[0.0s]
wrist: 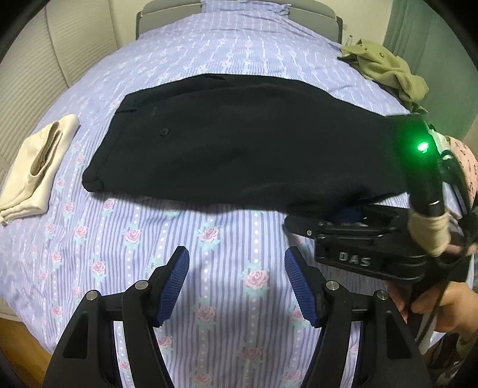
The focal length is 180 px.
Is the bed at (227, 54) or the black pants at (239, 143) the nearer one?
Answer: black pants
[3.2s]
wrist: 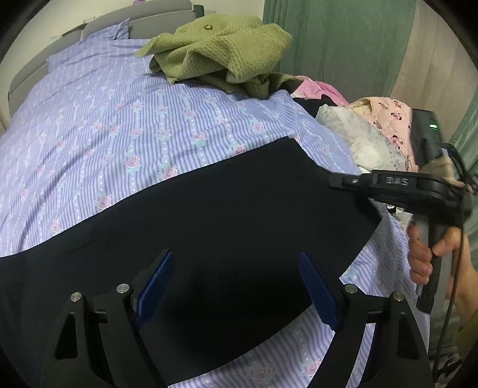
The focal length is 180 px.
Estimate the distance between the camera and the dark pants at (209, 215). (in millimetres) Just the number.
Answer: 201
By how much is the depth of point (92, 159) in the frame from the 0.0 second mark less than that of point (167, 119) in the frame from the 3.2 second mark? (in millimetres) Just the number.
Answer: 59
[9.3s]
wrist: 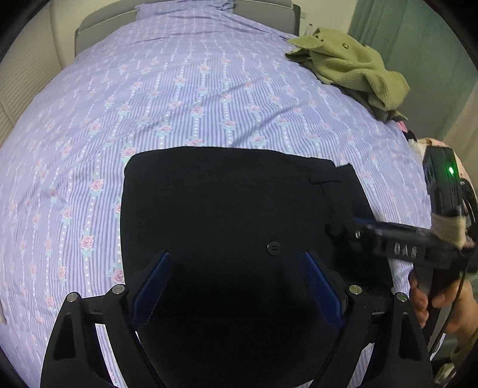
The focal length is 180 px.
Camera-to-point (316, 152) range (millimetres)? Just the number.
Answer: 271
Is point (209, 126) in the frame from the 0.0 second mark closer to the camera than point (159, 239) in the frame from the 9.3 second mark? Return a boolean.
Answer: false
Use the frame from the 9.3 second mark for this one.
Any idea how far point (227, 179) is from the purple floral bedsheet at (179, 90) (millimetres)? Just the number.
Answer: 255
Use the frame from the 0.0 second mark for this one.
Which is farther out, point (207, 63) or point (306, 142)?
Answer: point (207, 63)
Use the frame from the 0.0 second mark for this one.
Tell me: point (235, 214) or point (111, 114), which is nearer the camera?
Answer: point (235, 214)
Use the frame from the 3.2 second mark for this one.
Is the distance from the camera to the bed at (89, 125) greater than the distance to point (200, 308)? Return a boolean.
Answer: true
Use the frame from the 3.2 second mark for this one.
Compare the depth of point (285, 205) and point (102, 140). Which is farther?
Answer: point (102, 140)
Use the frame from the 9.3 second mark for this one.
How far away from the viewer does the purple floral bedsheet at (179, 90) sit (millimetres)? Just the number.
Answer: 308
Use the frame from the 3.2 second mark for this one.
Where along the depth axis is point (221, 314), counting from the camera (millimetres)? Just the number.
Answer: 151
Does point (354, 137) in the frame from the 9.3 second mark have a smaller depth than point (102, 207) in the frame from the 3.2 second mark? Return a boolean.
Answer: false
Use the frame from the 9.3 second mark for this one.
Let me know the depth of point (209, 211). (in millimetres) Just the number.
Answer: 173
